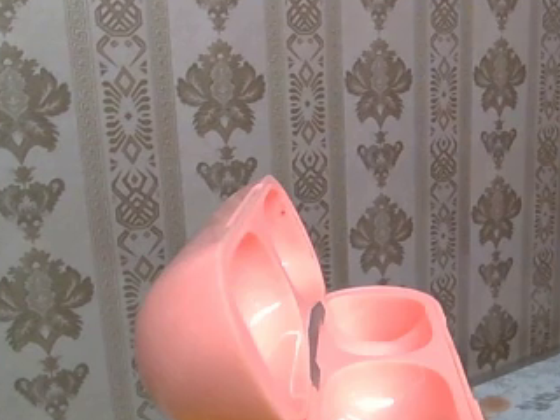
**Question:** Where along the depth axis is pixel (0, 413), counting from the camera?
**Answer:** 49.5 centimeters

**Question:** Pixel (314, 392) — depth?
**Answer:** 7.6 centimeters

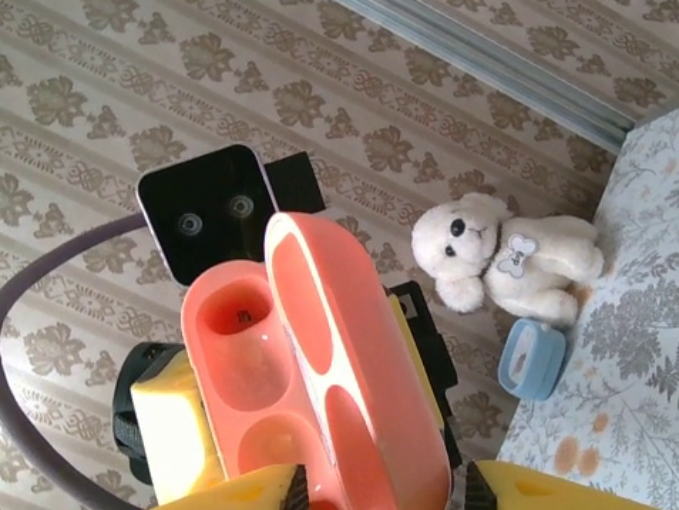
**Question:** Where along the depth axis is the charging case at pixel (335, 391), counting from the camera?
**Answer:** 9.0 centimeters

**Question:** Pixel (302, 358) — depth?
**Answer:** 9.9 centimeters

